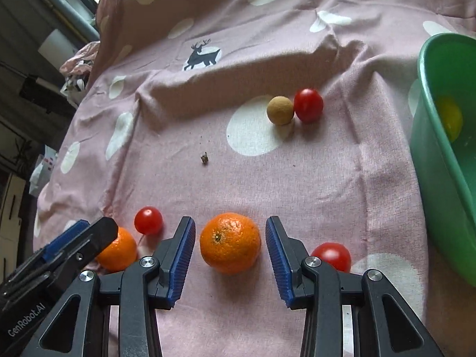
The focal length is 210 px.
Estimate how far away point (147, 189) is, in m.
0.222
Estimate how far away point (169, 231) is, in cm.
18.8
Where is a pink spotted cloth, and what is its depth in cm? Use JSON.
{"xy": [224, 23], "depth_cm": 31.6}
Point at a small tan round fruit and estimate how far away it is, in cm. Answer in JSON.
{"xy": [280, 111], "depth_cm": 17.8}
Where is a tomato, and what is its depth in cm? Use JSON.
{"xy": [334, 253], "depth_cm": 10.8}
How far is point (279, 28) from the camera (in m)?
0.258
